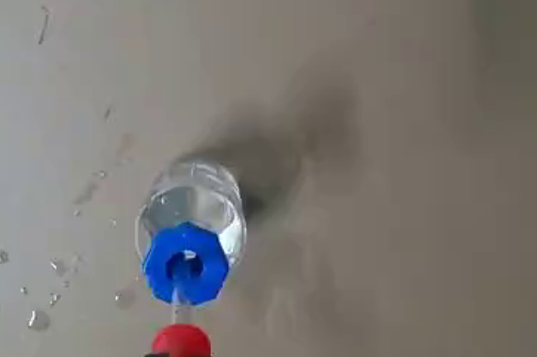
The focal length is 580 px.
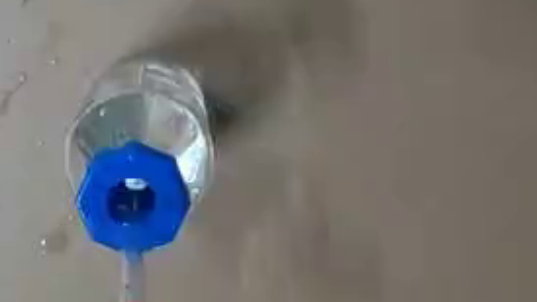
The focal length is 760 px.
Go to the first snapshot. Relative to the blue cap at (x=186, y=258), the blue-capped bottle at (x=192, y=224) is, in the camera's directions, 0.2 centimeters right, 1.4 centimeters up and 0.1 centimeters forward.
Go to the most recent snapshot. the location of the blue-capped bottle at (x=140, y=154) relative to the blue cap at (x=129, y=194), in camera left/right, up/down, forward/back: 0.4 centimeters right, 1.4 centimeters up and 0.9 centimeters back
